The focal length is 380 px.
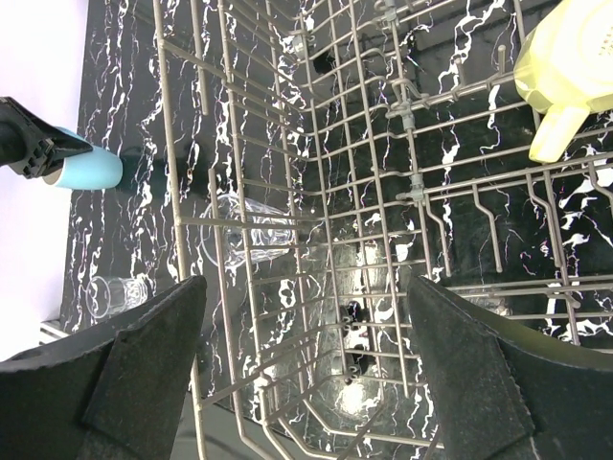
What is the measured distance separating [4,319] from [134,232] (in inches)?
14.16

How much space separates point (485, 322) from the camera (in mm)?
94

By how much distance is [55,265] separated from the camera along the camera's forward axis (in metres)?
0.774

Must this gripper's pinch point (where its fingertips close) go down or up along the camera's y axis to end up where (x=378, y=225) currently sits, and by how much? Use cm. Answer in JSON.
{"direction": "up", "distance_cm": 2.9}

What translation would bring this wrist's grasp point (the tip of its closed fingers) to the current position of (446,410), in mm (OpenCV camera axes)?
(42, 32, -41)

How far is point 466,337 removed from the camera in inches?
3.70

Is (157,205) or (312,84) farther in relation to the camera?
(157,205)

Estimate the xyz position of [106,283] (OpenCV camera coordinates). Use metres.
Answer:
(-0.323, 0.078, 0.592)

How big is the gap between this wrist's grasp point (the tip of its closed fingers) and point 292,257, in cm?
33.1

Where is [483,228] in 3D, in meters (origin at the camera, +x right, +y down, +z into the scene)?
(0.170, -0.005, 0.368)

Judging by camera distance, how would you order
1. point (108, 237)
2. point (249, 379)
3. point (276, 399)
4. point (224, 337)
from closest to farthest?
point (249, 379), point (276, 399), point (224, 337), point (108, 237)

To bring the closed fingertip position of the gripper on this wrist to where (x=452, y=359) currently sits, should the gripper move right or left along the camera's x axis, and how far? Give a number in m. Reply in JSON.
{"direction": "right", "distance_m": 0.041}

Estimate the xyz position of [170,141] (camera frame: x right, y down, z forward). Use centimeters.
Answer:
(-9.2, -6.1, 24.5)

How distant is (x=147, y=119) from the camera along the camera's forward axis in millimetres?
630

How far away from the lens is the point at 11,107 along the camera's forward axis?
49.0 cm

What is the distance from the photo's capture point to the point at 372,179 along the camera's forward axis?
0.410 m

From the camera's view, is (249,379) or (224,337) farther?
(224,337)

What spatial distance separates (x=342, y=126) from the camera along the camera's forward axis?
1.467 ft

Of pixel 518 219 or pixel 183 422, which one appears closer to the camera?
pixel 518 219

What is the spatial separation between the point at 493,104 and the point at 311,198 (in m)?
0.221

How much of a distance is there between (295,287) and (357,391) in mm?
143

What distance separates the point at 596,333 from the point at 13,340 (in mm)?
960

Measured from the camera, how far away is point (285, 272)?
482mm

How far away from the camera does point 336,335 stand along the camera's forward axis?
43.9 cm

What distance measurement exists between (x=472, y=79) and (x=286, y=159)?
0.228 m

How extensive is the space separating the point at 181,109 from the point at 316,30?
25.0 cm

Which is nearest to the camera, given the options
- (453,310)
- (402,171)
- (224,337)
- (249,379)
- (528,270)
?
(453,310)
